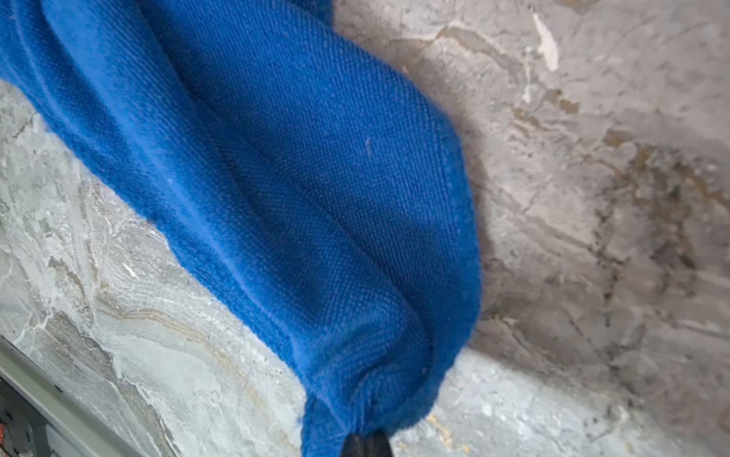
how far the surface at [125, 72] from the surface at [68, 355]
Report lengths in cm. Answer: Roughly 24.7 centimetres.
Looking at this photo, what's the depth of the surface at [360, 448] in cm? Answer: Roughly 8.4 centimetres.
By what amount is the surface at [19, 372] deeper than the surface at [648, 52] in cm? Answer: Roughly 26.2 centimetres.
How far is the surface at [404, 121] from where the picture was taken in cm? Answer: Roughly 10.4 centimetres.
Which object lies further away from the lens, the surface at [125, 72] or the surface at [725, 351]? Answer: The surface at [125, 72].
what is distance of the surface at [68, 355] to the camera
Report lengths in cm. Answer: Roughly 27.0 centimetres.
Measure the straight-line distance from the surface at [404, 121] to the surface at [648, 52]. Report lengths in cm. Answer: Roughly 5.5 centimetres.
